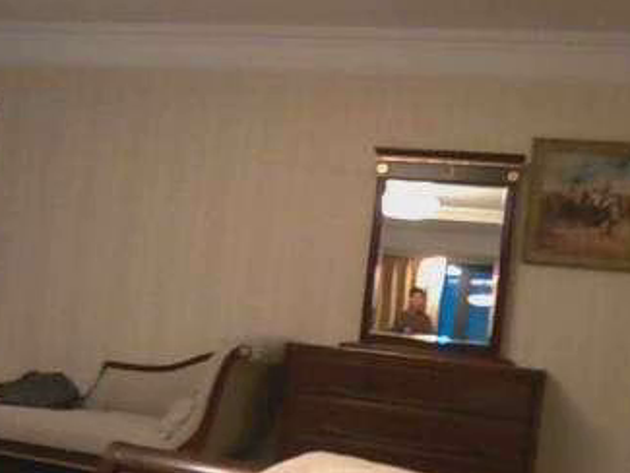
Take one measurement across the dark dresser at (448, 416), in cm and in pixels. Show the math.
Physical span ≈ 109.7 cm
Edge pixels: (285, 394), (538, 429)
Span in the image = sqrt((538 - 285)^2 + (429 - 394)^2) = 255 px
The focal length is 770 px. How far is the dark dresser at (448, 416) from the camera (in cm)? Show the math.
Distance = focal length * physical span / span in the image = 770 * 109.7 / 255 = 331.3 cm
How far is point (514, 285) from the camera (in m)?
3.606
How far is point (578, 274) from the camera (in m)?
3.543
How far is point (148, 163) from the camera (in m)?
4.003
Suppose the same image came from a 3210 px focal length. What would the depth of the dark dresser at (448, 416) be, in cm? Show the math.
Distance = focal length * physical span / span in the image = 3210 * 109.7 / 255 = 1380.9 cm
